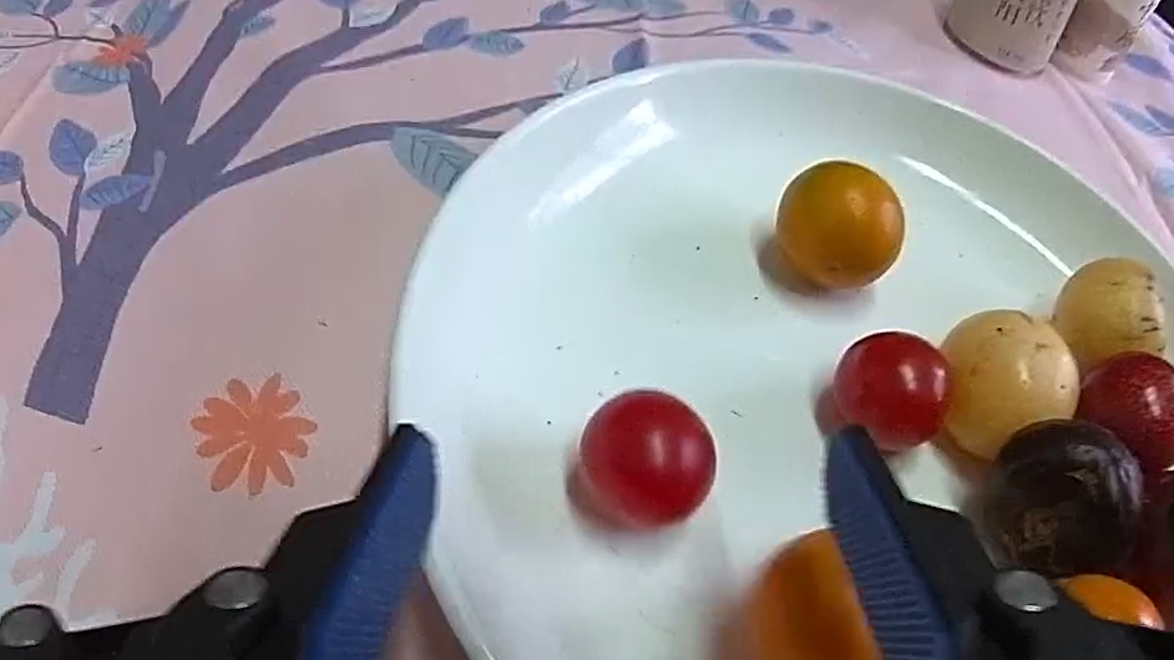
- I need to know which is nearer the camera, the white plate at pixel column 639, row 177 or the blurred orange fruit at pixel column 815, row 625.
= blurred orange fruit
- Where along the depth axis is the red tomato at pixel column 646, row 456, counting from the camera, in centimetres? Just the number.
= 14.9
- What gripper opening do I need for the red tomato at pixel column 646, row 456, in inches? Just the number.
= 1.1
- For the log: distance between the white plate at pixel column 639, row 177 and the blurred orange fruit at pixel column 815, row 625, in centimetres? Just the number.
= 14.4
